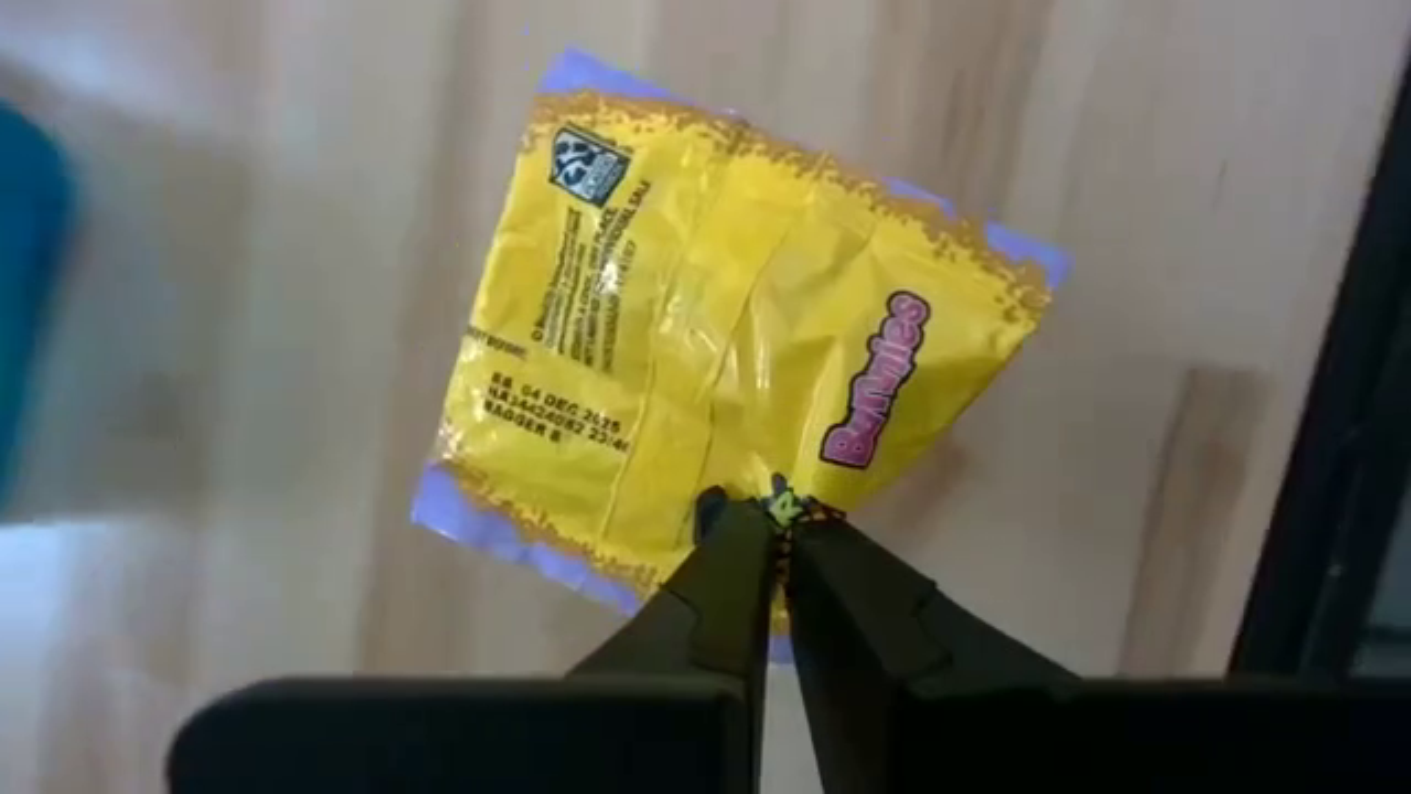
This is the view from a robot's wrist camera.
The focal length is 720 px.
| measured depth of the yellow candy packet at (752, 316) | 3.8 inches |
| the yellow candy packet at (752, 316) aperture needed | 2.7 inches |
